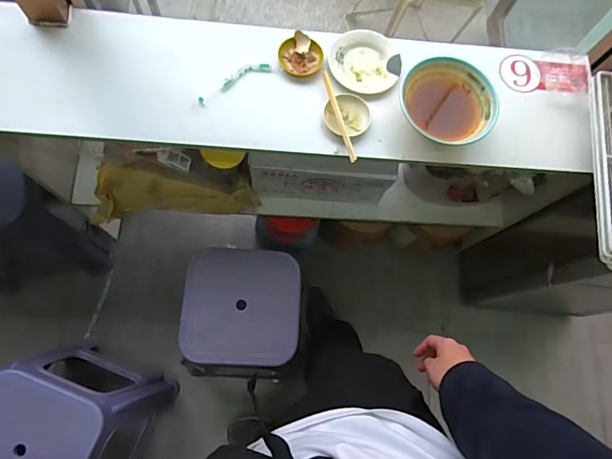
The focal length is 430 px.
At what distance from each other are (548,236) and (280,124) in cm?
89.4

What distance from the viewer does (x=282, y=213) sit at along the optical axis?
117.1cm

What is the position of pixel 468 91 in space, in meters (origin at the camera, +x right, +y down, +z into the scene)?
(0.313, -0.266, 0.830)

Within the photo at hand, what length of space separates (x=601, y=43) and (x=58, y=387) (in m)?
1.44

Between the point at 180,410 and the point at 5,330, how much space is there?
63.7cm

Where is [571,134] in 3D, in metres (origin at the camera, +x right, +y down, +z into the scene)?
(0.538, -0.192, 0.874)

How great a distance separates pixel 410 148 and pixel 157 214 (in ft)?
3.07

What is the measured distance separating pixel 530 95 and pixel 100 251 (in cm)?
129.4

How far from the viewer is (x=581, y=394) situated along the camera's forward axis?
1.45 metres

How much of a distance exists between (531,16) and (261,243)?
58.90 inches

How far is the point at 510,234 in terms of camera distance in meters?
1.36

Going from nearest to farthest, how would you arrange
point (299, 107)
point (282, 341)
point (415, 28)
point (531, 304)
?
point (299, 107) < point (282, 341) < point (531, 304) < point (415, 28)

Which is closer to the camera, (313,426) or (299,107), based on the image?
(313,426)

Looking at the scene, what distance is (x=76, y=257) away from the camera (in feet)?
4.53

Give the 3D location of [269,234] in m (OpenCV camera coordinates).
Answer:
(-0.112, 0.016, 1.311)

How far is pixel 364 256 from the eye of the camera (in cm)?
150.6

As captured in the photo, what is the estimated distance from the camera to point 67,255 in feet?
4.46

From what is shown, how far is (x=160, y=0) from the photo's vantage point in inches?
67.07

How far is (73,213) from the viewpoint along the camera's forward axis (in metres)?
1.26

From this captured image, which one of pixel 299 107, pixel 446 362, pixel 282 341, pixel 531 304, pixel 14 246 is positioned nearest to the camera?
pixel 446 362

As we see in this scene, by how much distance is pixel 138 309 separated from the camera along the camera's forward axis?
4.718ft

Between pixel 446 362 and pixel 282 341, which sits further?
pixel 282 341

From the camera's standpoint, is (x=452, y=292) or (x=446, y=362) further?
(x=452, y=292)
